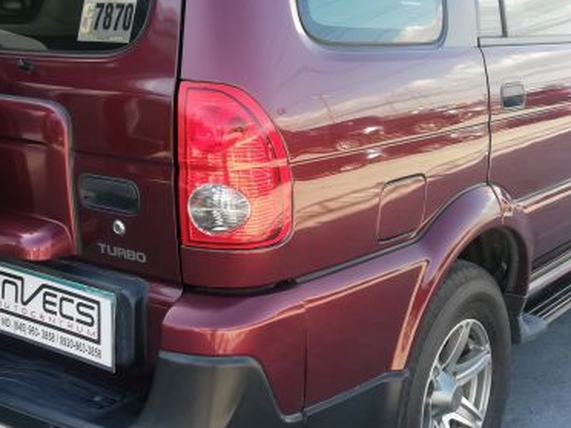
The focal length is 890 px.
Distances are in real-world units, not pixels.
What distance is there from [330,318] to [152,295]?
0.41 meters

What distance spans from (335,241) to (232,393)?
430 mm

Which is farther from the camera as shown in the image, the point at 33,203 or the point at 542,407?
the point at 542,407

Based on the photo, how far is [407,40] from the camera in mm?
2314

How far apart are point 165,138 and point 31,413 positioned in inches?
26.6

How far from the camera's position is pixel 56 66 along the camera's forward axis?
2036 millimetres

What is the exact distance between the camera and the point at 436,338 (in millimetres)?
2435

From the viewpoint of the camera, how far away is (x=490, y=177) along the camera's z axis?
2641mm

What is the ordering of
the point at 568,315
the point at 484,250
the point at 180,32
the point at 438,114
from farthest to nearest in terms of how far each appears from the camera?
the point at 568,315 > the point at 484,250 > the point at 438,114 > the point at 180,32

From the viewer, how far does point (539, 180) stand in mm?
2970

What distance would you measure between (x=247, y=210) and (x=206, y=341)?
28 centimetres

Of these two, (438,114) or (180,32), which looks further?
(438,114)

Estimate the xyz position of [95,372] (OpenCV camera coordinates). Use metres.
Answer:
(-0.44, 0.37, 2.09)

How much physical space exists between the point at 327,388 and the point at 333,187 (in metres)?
0.47

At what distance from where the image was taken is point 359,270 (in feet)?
7.04

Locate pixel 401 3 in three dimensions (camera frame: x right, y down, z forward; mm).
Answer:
(304, -552, 2326)

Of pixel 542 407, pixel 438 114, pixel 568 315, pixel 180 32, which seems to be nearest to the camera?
pixel 180 32

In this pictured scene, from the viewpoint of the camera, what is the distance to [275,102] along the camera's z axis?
6.19 ft

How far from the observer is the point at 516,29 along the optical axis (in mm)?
2829

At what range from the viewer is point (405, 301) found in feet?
7.44

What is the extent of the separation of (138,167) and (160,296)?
29 centimetres

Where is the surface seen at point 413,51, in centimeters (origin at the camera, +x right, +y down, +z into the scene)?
(33, -42, 231)

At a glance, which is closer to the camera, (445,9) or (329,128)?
(329,128)
